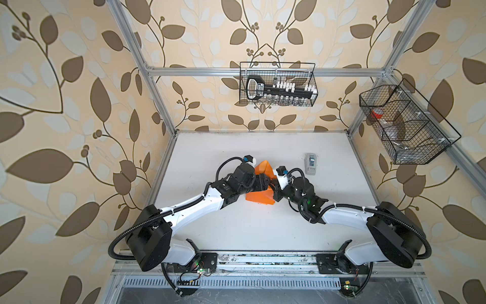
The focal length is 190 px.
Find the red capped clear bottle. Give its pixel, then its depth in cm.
(378, 114), 89.8 cm
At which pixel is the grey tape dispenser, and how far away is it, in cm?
(310, 158), 101.9 cm
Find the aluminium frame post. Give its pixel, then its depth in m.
(173, 129), 1.241 m
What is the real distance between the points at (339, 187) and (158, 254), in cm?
87.0
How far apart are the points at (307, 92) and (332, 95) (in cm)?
30.4
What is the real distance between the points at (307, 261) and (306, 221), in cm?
23.6
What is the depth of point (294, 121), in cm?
120.1
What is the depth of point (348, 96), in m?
1.05
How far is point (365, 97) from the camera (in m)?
0.87
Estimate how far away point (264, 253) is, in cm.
78.3
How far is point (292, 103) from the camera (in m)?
0.91
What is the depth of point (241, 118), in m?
1.19
